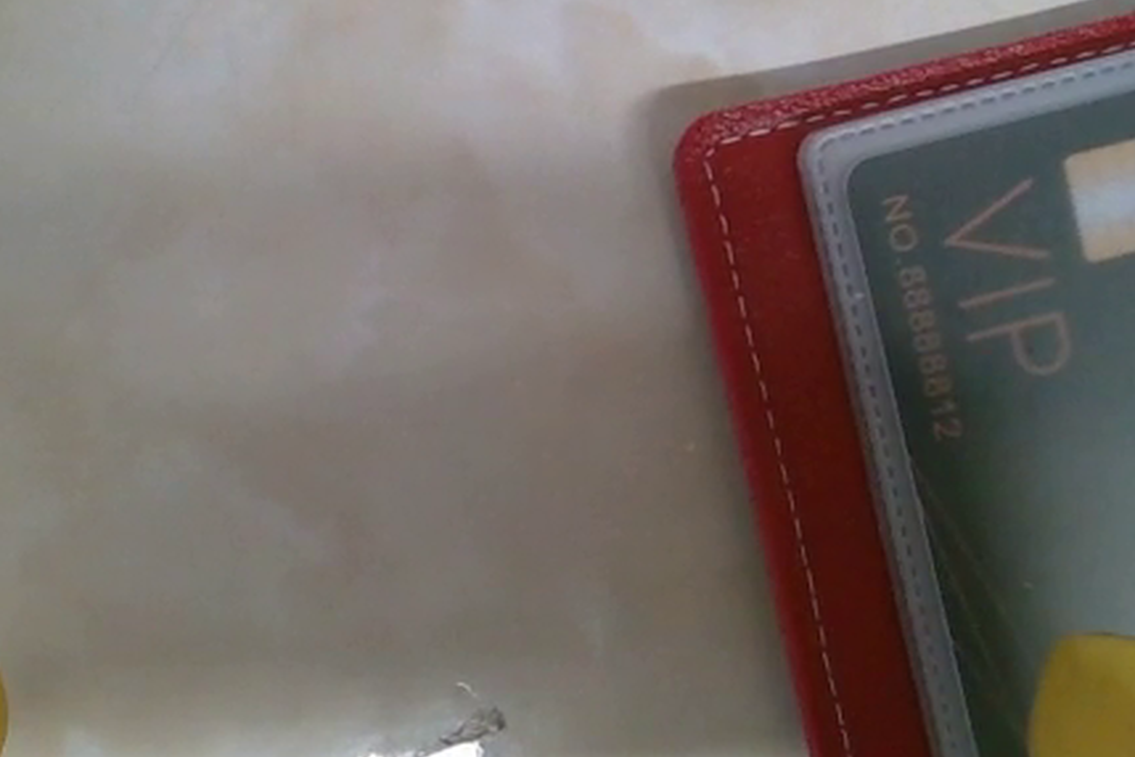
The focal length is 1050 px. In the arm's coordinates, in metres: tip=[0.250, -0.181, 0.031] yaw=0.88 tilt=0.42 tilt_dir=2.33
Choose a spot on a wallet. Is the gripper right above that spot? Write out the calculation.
Wallet: at (795, 276)
Going straight down, the gripper lands at: (507, 605)
Offset right in the picture ≈ 0.028 m
Offset up in the picture ≈ 0.036 m
Picture right, in the arm's axes = (cos(yaw), sin(yaw)) = (cos(0.88), sin(0.88)) = (0.637, 0.771)
Picture up, in the arm's axes = (-sin(yaw), cos(yaw)) = (-0.771, 0.637)
Move = offset right · picture right + offset up · picture up = 0.028 · (0.637, 0.771) + 0.036 · (-0.771, 0.637) = (-0.010, 0.045) m
Target = tip + move = (0.250, -0.181) + (-0.010, 0.045) = (0.240, -0.136) m
Length of the move = √((-0.010)² + 0.045²) = 0.046 m
Lined up (within 0.02 m)? 0.046 ≥ 0.02, so no
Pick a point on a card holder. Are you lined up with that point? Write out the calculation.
Card holder: at (847, 628)
Going straight down, the gripper lands at: (507, 605)
Offset right in the picture ≈ 0.035 m
Offset up in the picture ≈ -0.001 m
Picture right, in the arm's axes = (cos(yaw), sin(yaw)) = (cos(0.88), sin(0.88)) = (0.637, 0.771)
Picture up, in the arm's axes = (-sin(yaw), cos(yaw)) = (-0.771, 0.637)
Move = offset right · picture right + offset up · picture up = 0.035 · (0.637, 0.771) + (-0.001) · (-0.771, 0.637) = (0.023, 0.026) m
Target = tip + move = (0.250, -0.181) + (0.023, 0.026) = (0.273, -0.155) m
Length of the move = √(0.023² + 0.026²) = 0.035 m
Lined up (within 0.02 m)? 0.035 ≥ 0.02, so no
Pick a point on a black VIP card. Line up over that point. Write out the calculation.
Black VIP card: at (1123, 292)
Going straight down, the gripper lands at: (507, 605)
Offset right in the picture ≈ 0.062 m
Offset up in the picture ≈ 0.035 m
Picture right, in the arm's axes = (cos(yaw), sin(yaw)) = (cos(0.88), sin(0.88)) = (0.637, 0.771)
Picture up, in the arm's axes = (-sin(yaw), cos(yaw)) = (-0.771, 0.637)
Move = offset right · picture right + offset up · picture up = 0.062 · (0.637, 0.771) + 0.035 · (-0.771, 0.637) = (0.013, 0.070) m
Target = tip + move = (0.250, -0.181) + (0.013, 0.070) = (0.263, -0.111) m
Length of the move = √(0.013² + 0.070²) = 0.071 m
Lined up already (within 0.02 m)? 0.071 ≥ 0.02, so no
